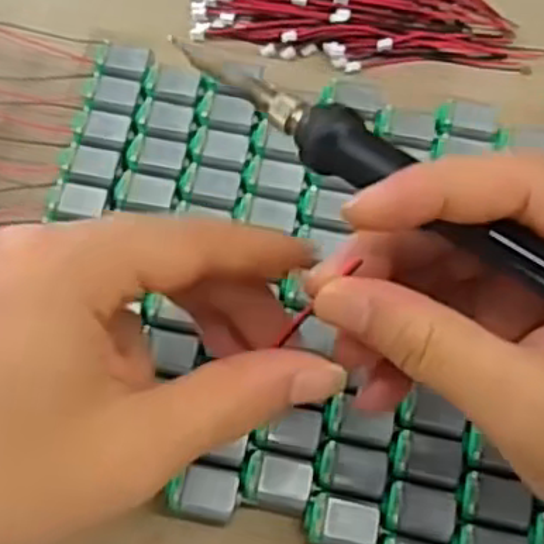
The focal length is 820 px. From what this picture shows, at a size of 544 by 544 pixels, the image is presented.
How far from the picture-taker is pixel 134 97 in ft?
1.246

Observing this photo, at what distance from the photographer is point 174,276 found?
9.16 inches

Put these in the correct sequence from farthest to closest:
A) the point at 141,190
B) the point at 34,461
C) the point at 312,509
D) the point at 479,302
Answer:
the point at 141,190 > the point at 312,509 > the point at 479,302 > the point at 34,461

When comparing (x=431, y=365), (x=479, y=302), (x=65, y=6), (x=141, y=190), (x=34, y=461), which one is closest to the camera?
(x=34, y=461)

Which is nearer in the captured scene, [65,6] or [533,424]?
[533,424]

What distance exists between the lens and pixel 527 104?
15.69 inches

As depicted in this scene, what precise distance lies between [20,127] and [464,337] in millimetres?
253

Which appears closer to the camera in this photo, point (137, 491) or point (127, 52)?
point (137, 491)

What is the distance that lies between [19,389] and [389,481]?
163 mm

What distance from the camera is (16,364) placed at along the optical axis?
0.673 feet

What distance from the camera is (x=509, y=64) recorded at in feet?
1.335

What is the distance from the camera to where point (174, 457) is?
0.220 m

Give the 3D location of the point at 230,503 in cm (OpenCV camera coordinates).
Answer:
(-1.6, 8.7, 31.4)

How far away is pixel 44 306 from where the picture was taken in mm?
206

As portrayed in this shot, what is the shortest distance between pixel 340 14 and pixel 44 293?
0.255 meters

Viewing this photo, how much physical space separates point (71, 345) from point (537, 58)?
298mm

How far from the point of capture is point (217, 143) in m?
0.370

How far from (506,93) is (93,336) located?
266 millimetres

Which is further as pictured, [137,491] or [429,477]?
[429,477]

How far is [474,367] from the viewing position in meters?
0.229

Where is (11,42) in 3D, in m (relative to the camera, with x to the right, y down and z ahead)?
(-0.130, -0.114, 0.402)

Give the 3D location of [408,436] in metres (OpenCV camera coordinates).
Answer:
(0.052, 0.063, 0.322)

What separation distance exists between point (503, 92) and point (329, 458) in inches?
7.84
